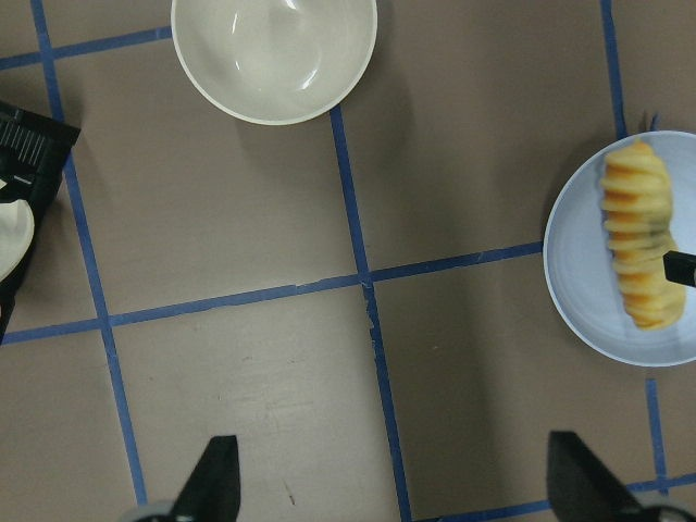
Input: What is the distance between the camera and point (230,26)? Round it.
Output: 17 inches.
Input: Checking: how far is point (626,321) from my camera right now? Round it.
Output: 18 inches.
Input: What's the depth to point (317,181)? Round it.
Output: 17 inches.
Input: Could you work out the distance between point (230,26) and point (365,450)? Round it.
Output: 16 inches.
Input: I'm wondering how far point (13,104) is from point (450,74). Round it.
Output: 15 inches.
